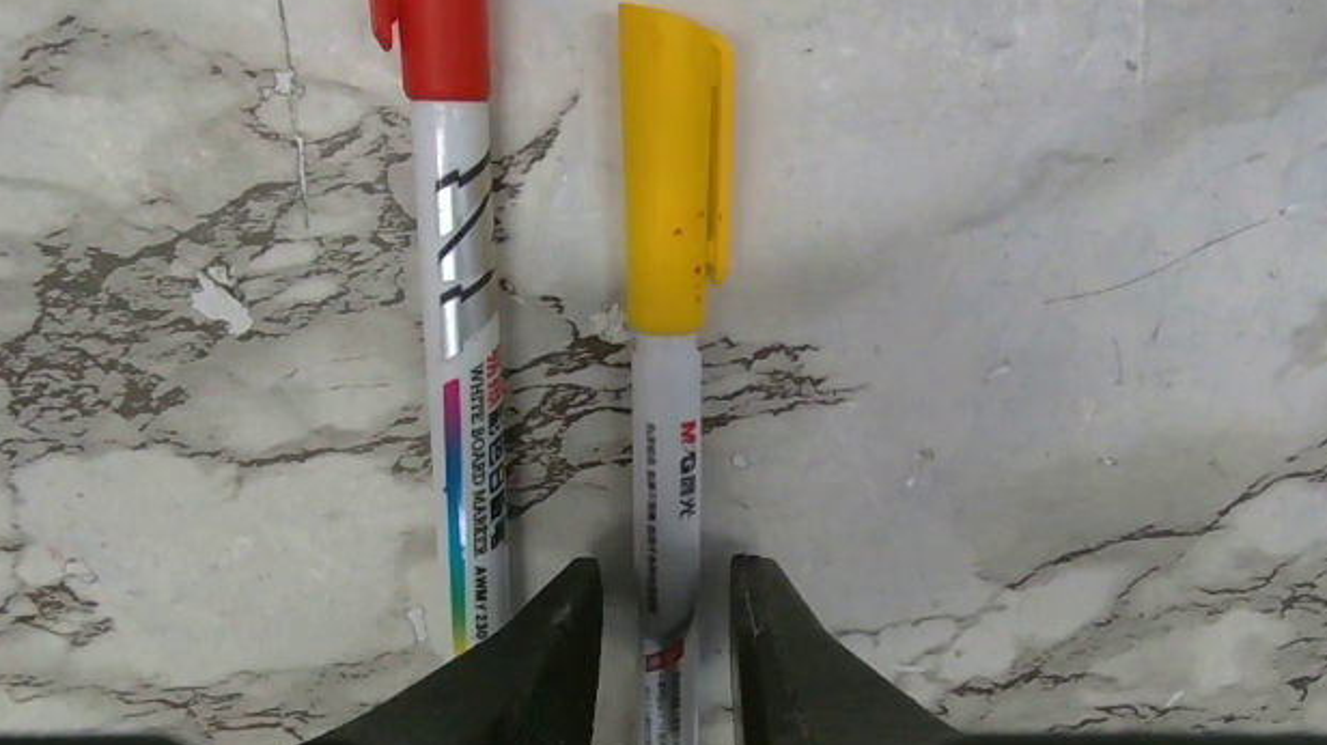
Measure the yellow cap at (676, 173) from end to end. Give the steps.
True size ≈ 4.1 cm
Edge pixels: (676, 16), (676, 334)
Apparent size = 334 - 16 = 318 px
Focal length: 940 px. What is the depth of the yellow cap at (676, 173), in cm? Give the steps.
Depth = focal length · true size / apparent size = 940 · 4.1 / 318 = 12.1 cm
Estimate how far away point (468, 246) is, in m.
0.123
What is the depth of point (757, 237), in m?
0.135
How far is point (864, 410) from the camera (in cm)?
14.6
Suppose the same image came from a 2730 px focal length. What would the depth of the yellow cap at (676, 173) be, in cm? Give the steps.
Depth = focal length · true size / apparent size = 2730 · 4.1 / 318 = 35.2 cm
